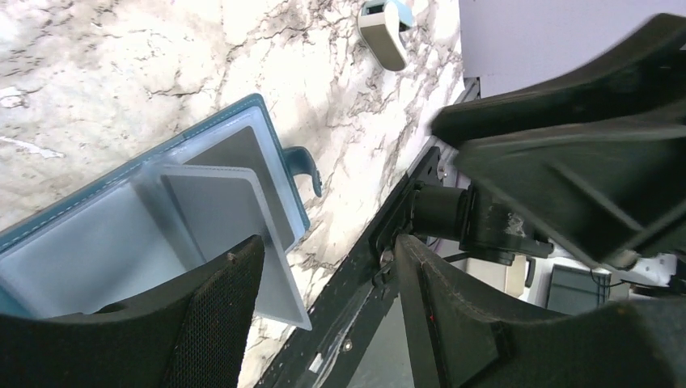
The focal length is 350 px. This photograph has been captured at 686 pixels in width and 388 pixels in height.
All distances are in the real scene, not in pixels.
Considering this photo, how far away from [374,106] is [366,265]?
6.29 inches

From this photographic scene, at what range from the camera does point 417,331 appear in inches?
4.40

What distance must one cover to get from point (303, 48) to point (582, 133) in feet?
0.601

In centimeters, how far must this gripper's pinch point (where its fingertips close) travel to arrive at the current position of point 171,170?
7.9

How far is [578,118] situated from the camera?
0.544 feet

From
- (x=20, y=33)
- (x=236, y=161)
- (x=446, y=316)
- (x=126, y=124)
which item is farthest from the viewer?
(x=236, y=161)

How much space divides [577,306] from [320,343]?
251.3 cm

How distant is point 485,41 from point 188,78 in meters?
0.519

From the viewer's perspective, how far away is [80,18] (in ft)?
0.442

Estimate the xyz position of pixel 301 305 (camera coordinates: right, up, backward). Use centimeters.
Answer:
(-2.2, -5.2, -16.8)

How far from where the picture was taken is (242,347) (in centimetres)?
11.8

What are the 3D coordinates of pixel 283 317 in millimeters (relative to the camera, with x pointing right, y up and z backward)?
(-31, -59, -174)

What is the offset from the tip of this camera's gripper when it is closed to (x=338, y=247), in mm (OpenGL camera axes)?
(0, -25, -165)

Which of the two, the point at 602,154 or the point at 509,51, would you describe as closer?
the point at 602,154

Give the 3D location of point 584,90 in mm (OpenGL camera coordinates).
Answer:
(109, 50, -158)

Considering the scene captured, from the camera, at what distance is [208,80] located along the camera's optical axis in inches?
7.26

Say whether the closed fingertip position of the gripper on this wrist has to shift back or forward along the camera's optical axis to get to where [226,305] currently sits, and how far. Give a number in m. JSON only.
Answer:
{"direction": "back", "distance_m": 0.048}

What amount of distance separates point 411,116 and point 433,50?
0.337 feet

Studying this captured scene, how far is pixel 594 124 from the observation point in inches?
5.09

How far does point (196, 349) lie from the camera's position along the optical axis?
3.20 inches

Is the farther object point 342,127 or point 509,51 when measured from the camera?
point 509,51

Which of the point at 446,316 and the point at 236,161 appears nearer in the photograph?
the point at 446,316

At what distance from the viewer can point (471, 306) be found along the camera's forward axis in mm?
73

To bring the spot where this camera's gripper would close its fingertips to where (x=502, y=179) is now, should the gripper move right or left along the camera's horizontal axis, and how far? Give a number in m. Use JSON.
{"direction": "right", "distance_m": 0.068}

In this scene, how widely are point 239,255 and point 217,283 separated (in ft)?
0.071

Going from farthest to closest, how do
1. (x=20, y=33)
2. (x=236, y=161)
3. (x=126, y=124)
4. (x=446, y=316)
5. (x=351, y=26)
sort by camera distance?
(x=351, y=26) > (x=236, y=161) > (x=126, y=124) > (x=20, y=33) > (x=446, y=316)

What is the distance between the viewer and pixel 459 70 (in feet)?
1.776
